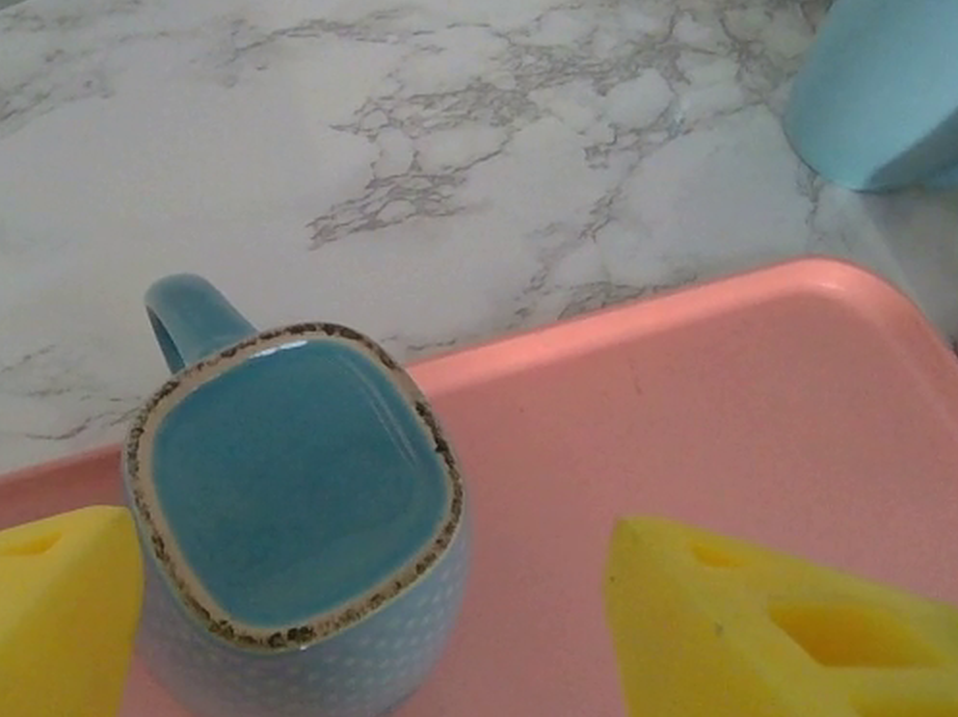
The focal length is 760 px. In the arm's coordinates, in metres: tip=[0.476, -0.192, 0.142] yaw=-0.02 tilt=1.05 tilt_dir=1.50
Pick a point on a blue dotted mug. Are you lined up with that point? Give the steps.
Blue dotted mug: at (293, 532)
Spot straight below the gripper: (362, 583)
Gap right in the image ≈ -0.010 m
Gap up in the image ≈ 0.007 m
Image right, in the arm's axes = (cos(yaw), sin(yaw)) = (cos(-0.02), sin(-0.02)) = (1.000, -0.020)
Image up, in the arm's axes = (-sin(yaw), cos(yaw)) = (0.020, 1.000)
Move = gap right × image right + gap up × image up = -0.010 × (1.000, -0.020) + 0.007 × (0.020, 1.000) = (-0.010, 0.007) m
New position = tip + move = (0.476, -0.192) + (-0.010, 0.007) = (0.466, -0.185) m
Length of the move = √((-0.010)² + 0.007²) = 0.012 m
Lined up (within 0.02 m)? 0.012 < 0.02, so yes
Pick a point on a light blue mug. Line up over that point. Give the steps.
Light blue mug: at (910, 51)
Spot straight below the gripper: (362, 583)
Gap right in the image ≈ 0.182 m
Gap up in the image ≈ 0.183 m
Image right, in the arm's axes = (cos(yaw), sin(yaw)) = (cos(-0.02), sin(-0.02)) = (1.000, -0.020)
Image up, in the arm's axes = (-sin(yaw), cos(yaw)) = (0.020, 1.000)
Move = gap right × image right + gap up × image up = 0.182 × (1.000, -0.020) + 0.183 × (0.020, 1.000) = (0.186, 0.179) m
New position = tip + move = (0.476, -0.192) + (0.186, 0.179) = (0.662, -0.013) m
Length of the move = √(0.186² + 0.179²) = 0.258 m
Lined up before the move (within 0.02 m)? 0.258 ≥ 0.02, so no
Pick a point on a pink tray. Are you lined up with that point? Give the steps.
Pink tray: at (660, 417)
Spot straight below the gripper: (362, 583)
Gap right in the image ≈ 0.104 m
Gap up in the image ≈ 0.075 m
Image right, in the arm's axes = (cos(yaw), sin(yaw)) = (cos(-0.02), sin(-0.02)) = (1.000, -0.020)
Image up, in the arm's axes = (-sin(yaw), cos(yaw)) = (0.020, 1.000)
Move = gap right × image right + gap up × image up = 0.104 × (1.000, -0.020) + 0.075 × (0.020, 1.000) = (0.105, 0.073) m
New position = tip + move = (0.476, -0.192) + (0.105, 0.073) = (0.581, -0.119) m
Length of the move = √(0.105² + 0.073²) = 0.128 m
Lined up (within 0.02 m)? 0.128 ≥ 0.02, so no
